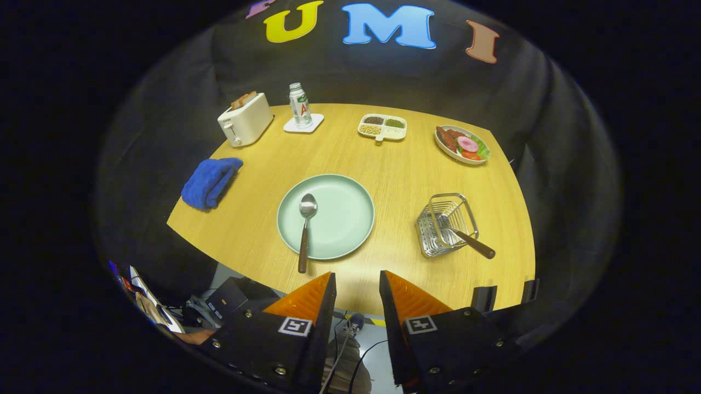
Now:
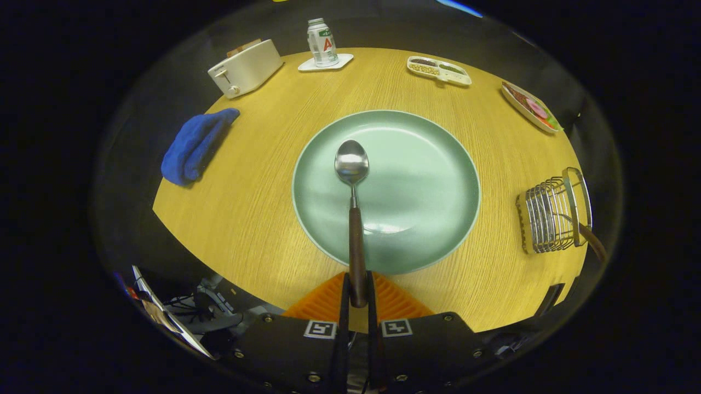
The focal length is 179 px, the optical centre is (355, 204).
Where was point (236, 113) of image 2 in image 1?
[241, 163]
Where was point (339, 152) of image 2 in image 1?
[302, 200]
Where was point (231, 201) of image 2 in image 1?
[240, 223]
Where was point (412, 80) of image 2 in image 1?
[359, 141]
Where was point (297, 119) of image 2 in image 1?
[281, 174]
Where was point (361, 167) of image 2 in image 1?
[312, 209]
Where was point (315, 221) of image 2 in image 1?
[288, 235]
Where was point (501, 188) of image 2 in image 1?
[403, 215]
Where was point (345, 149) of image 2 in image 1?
[305, 198]
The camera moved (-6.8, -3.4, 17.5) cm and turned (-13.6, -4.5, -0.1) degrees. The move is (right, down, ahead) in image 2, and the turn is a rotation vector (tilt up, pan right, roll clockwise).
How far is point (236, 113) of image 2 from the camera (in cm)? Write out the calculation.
Match in image 1: (241, 163)
Lens distortion: too large to triangulate
Depth by eye ≈ 27.7 cm
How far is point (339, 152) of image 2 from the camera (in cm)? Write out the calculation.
Match in image 1: (302, 200)
Lens distortion: too large to triangulate
Depth by eye ≈ 20.2 cm
